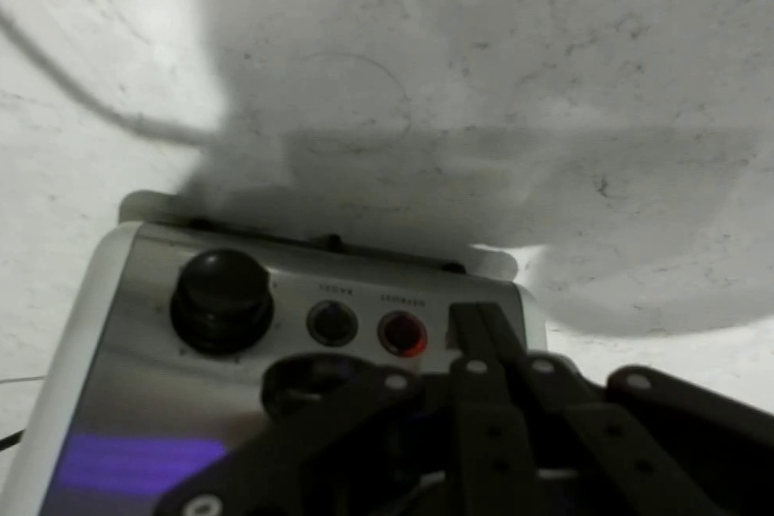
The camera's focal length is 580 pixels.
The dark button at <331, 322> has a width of 1.6 cm.
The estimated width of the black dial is 2.9 cm.
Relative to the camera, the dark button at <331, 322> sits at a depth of 18.4 cm.
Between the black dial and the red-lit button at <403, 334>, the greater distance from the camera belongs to the red-lit button.
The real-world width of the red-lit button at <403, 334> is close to 1.7 cm.
